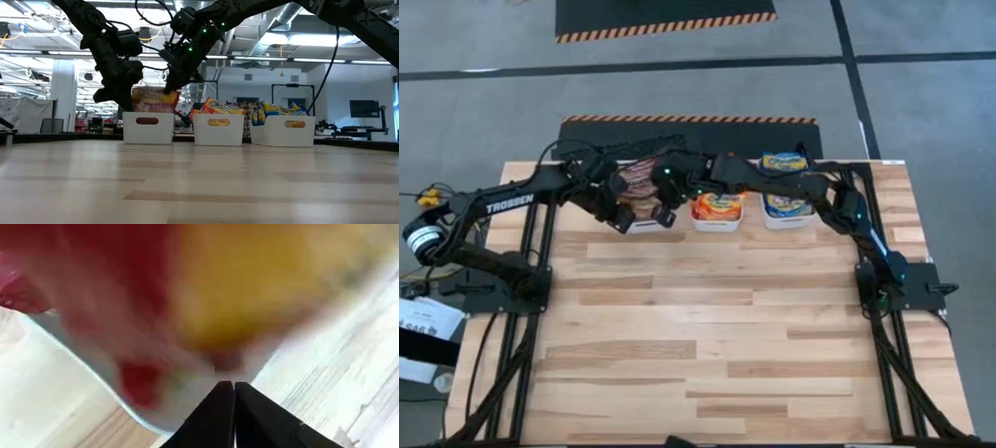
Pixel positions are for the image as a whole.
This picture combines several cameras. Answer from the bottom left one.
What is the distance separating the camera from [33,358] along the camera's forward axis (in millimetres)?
160

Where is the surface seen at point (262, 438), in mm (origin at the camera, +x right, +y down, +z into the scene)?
(14, 22, 71)

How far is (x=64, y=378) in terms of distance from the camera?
165 mm

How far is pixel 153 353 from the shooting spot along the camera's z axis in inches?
7.17

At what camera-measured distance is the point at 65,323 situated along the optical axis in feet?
0.541

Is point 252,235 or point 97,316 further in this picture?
point 252,235

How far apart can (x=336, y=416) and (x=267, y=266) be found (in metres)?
0.114

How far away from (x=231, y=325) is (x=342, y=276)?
9.3 cm

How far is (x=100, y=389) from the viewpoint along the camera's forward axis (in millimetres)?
171

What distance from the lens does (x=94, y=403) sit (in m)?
0.170

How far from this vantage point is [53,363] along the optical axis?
0.536ft

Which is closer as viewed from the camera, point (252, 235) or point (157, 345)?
point (157, 345)

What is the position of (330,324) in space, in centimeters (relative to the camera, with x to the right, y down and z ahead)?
(8.9, -0.8, 22.4)

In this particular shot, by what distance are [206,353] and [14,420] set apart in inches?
4.09

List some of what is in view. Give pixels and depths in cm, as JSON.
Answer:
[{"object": "blurred maroon packet", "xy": [210, 266], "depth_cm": 19.4}]

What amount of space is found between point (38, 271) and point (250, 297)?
0.119 metres

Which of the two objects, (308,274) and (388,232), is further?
(388,232)

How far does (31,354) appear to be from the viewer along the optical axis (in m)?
0.160
